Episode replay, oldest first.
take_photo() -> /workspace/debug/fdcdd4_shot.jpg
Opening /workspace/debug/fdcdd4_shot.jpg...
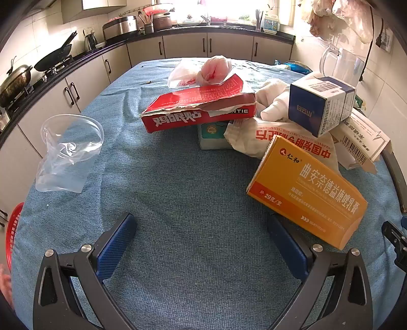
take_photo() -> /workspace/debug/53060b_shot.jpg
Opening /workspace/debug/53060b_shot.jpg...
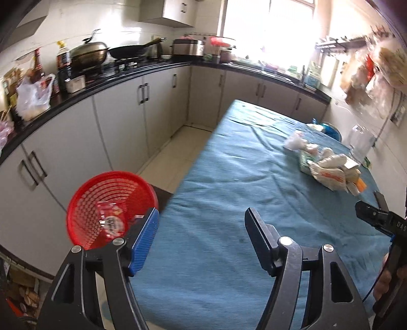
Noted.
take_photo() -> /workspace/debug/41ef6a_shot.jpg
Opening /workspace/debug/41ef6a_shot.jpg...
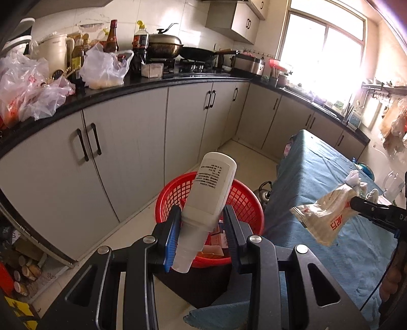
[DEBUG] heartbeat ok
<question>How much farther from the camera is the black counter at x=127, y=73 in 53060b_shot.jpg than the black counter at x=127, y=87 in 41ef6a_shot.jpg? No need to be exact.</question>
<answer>9 in</answer>
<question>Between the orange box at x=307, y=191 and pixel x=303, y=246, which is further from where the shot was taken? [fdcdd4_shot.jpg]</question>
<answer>the orange box at x=307, y=191</answer>
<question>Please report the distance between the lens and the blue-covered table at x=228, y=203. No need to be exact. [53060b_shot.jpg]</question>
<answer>approx. 9 in</answer>
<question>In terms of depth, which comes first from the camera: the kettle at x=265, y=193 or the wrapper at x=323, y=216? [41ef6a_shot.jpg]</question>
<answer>the wrapper</answer>
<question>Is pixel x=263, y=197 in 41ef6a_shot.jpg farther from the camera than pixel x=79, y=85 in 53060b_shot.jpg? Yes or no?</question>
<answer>yes</answer>
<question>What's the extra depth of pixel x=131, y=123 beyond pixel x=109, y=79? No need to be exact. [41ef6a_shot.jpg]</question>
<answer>approx. 7 in</answer>
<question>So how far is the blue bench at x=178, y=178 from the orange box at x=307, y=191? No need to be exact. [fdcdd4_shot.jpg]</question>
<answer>approx. 4 in</answer>
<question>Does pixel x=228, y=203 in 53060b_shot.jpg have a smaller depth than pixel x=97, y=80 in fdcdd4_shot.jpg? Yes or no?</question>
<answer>yes</answer>
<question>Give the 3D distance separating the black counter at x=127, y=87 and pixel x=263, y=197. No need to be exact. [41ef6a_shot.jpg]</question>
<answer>approx. 40 in</answer>
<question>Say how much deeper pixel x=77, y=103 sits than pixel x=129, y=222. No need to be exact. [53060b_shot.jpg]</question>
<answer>approx. 5 in</answer>
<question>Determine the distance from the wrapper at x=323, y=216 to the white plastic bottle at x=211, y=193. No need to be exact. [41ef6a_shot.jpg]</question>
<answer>approx. 6 in</answer>
